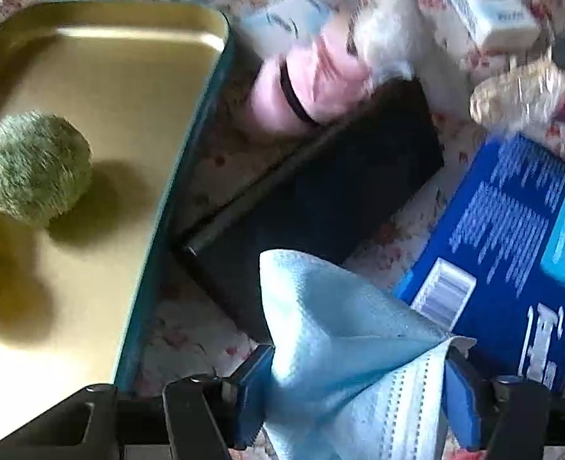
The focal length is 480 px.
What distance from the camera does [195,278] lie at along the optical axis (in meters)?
0.24

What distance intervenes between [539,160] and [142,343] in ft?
0.76

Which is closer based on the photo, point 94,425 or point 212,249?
point 94,425

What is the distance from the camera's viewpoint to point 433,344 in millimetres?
128

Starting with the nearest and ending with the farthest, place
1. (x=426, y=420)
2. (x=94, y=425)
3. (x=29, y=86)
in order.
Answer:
(x=94, y=425) → (x=426, y=420) → (x=29, y=86)

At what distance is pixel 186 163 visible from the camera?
0.805 ft

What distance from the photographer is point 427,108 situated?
0.26 metres

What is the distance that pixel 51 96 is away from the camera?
0.30m

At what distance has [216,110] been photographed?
27.7 centimetres

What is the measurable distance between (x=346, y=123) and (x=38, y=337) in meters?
0.20

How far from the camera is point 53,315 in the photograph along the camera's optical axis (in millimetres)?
235

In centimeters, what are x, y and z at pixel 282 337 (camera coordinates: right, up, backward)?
(0.0, -2.9, -12.8)

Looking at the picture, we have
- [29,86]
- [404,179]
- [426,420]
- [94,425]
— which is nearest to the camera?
[94,425]

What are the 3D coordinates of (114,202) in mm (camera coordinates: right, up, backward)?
(-98, 16, -265)

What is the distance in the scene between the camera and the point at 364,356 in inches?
4.93

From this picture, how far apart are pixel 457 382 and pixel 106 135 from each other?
0.26 meters

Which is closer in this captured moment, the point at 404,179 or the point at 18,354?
the point at 18,354

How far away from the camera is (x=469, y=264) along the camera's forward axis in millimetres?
206

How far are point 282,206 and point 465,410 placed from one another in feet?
0.46

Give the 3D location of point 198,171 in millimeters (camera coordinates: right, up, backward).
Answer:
(-53, 36, -292)

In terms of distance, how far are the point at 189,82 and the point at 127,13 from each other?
8.0 cm

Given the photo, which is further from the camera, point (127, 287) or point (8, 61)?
point (8, 61)

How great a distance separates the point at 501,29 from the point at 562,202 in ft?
0.52
